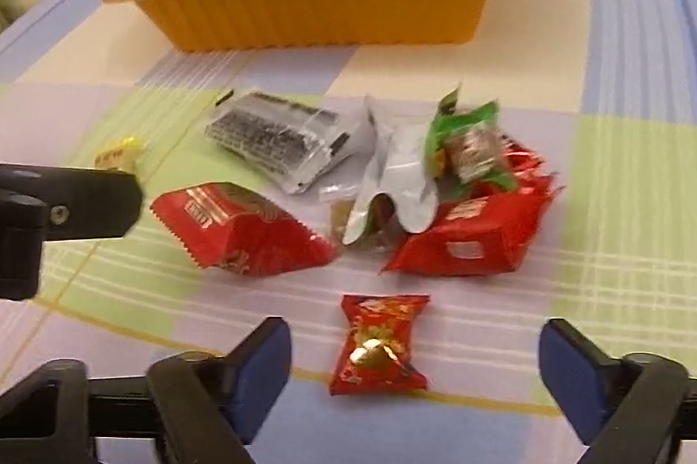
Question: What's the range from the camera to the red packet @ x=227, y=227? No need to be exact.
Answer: ~21 centimeters

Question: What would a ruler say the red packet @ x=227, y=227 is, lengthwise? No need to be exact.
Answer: ~8 centimeters

